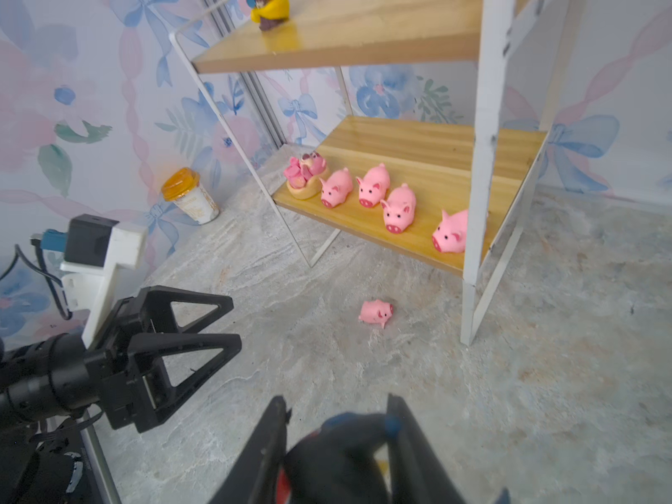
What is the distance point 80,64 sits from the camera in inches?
20.49

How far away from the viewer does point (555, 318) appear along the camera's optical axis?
0.35 meters

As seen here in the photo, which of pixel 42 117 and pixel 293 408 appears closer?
pixel 293 408

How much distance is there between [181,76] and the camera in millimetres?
650

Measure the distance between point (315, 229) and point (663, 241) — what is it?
0.52m

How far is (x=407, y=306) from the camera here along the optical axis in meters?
0.42

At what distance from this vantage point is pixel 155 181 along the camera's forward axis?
0.67 m

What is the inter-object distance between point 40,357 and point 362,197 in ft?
0.99

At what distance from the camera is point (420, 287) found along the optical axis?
16.99 inches

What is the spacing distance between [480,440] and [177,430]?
16.17 inches

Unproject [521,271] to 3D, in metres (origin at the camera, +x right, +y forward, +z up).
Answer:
(0.264, 0.395, -0.026)

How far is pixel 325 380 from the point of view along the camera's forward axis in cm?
39.5

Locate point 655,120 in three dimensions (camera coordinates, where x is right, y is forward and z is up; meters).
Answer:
(0.404, 0.350, 0.154)

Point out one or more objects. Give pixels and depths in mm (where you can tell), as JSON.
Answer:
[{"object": "dark black-and-yellow toy", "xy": [338, 454]}, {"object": "orange-lidded cup", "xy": [191, 196], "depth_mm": 660}]

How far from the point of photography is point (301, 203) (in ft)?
1.24

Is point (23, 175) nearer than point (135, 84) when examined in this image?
Yes

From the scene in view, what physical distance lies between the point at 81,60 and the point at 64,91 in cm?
6.2

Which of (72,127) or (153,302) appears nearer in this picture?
(153,302)
